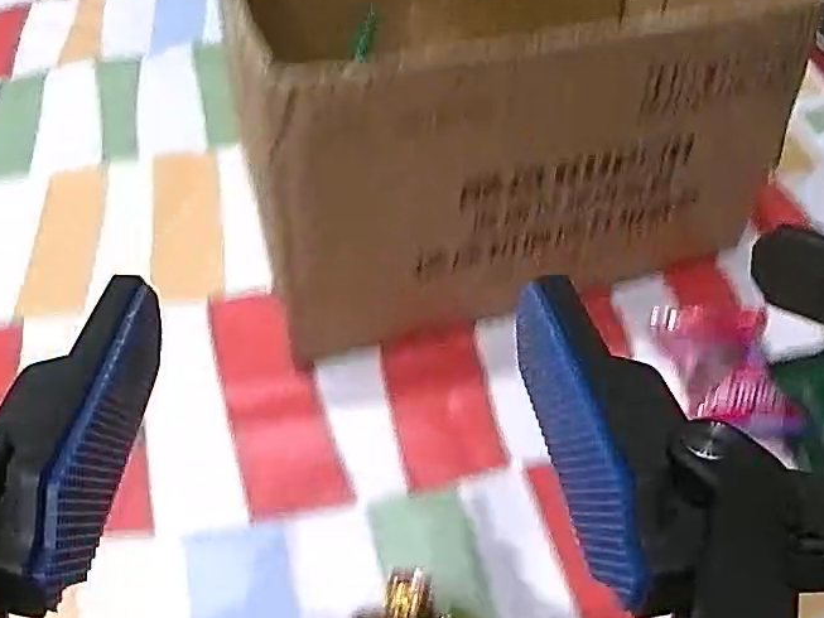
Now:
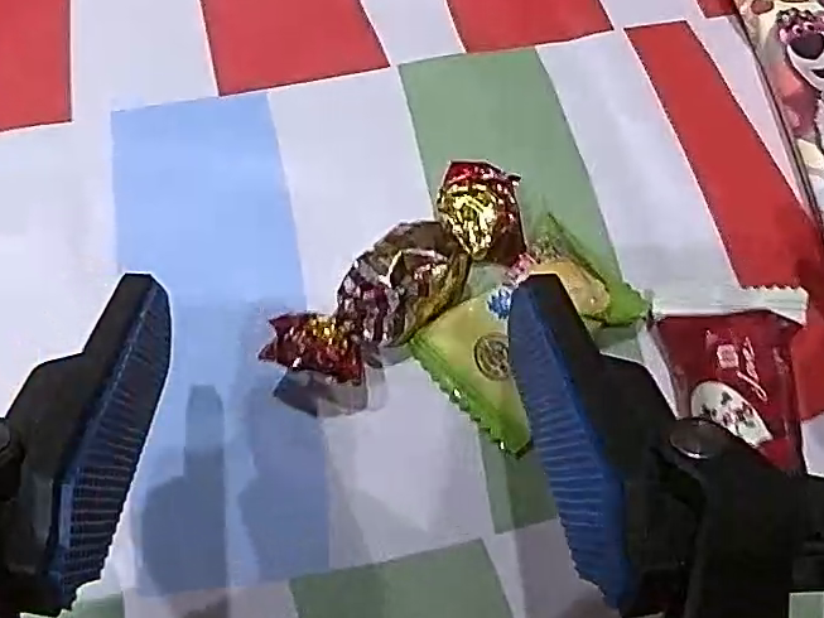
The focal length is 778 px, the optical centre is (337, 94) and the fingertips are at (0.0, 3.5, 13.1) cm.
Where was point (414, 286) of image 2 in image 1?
out of view
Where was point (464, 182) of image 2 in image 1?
[402, 575]
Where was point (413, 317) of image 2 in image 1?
out of view
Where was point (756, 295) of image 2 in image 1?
out of view
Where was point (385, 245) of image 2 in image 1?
out of view
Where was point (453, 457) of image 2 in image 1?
out of view
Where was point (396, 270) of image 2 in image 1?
out of view
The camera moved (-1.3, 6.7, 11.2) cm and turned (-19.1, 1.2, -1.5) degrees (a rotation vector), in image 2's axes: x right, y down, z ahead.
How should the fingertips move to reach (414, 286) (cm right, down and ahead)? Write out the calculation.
Match in image 1: out of view, so can't triangulate
Depth by eye ≈ 14.3 cm
Right of the camera = (x - centre x) × depth / focal length = (414 - 337) × 14.3 / 778 = 1.4 cm
Down from the camera = (y - centre y) × depth / focal length = (286 - 94) × 14.3 / 778 = 3.5 cm
From the fingertips = (right, down, depth) - fingertips = (1.4, 3.5, 14.3) - (0.0, 3.5, 13.1) = (1.4, 0.0, 1.2) cm
Would the fingertips close on that exact spot? maybe
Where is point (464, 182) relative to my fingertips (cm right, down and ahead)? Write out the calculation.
Match in image 1: (402, 575)
Lens distortion: too large to triangulate
Depth by eye ≈ 16.0 cm
Right of the camera = (x - centre x) × depth / focal length = (464 - 337) × 16.0 / 778 = 2.6 cm
Down from the camera = (y - centre y) × depth / focal length = (182 - 94) × 16.0 / 778 = 1.8 cm
From the fingertips = (right, down, depth) - fingertips = (2.6, 1.8, 16.0) - (0.0, 3.5, 13.1) = (2.6, -1.7, 2.9) cm
Would the fingertips close on that exact spot? no
